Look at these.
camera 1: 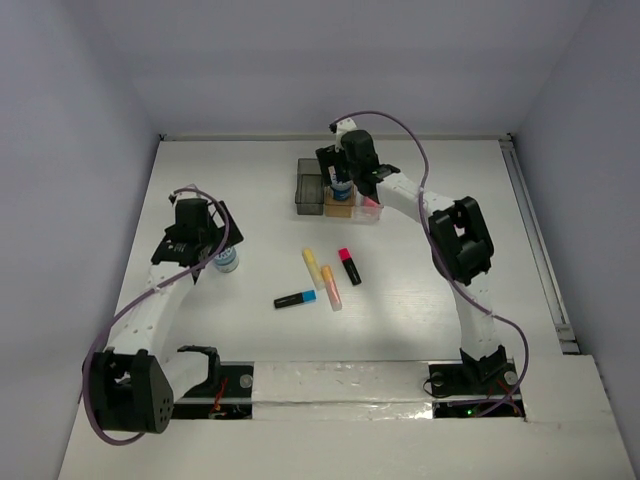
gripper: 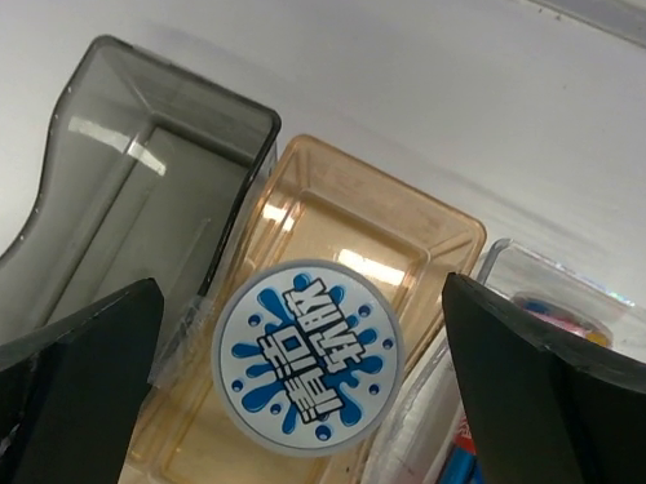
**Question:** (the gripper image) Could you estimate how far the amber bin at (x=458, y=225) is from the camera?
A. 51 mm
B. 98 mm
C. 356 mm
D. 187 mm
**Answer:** D.

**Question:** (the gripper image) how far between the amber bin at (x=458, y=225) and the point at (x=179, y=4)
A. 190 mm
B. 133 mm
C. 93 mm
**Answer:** A.

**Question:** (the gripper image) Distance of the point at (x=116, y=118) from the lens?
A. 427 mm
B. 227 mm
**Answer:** B.

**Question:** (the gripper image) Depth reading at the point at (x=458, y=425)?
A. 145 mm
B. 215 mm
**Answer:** B.

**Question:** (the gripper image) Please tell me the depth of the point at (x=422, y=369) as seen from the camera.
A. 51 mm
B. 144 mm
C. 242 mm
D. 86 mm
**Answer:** C.

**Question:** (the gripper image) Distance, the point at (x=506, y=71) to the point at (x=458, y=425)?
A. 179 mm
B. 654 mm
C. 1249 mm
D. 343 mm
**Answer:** A.

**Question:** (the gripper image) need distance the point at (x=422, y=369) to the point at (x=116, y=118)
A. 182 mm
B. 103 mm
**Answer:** A.

